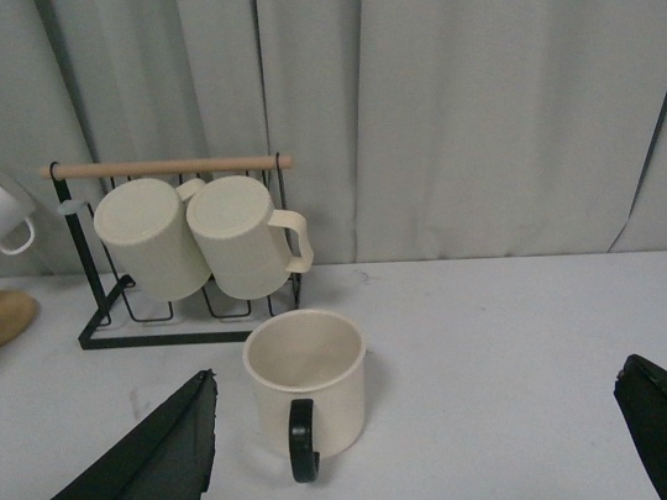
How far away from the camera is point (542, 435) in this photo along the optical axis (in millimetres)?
392

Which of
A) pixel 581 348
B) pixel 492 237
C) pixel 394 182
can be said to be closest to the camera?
pixel 581 348

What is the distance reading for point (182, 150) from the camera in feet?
1.798

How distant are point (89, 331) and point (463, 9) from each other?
500 mm

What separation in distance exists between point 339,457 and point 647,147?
47.3 cm

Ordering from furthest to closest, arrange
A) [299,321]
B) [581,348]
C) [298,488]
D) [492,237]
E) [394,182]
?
[492,237], [394,182], [581,348], [299,321], [298,488]

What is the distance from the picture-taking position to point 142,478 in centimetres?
7.2

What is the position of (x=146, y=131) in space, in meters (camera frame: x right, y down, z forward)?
(-0.196, -0.125, 0.529)

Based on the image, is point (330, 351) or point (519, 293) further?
point (519, 293)

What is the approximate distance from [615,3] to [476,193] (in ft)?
0.755

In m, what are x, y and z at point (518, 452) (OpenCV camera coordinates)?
(0.147, 0.162, 0.380)

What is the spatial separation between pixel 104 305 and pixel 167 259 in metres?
0.164

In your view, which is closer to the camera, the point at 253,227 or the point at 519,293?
the point at 253,227

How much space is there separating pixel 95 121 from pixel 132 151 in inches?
1.85

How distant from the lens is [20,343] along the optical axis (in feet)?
1.745

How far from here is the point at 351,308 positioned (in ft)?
1.836

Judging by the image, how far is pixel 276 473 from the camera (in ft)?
1.238

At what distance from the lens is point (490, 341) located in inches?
19.58

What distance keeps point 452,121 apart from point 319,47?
15.9 cm

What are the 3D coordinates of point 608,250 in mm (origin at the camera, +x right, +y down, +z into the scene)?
(363, 0, 630)

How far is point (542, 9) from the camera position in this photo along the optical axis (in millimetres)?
469

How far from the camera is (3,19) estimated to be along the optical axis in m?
0.477

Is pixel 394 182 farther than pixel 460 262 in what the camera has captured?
No
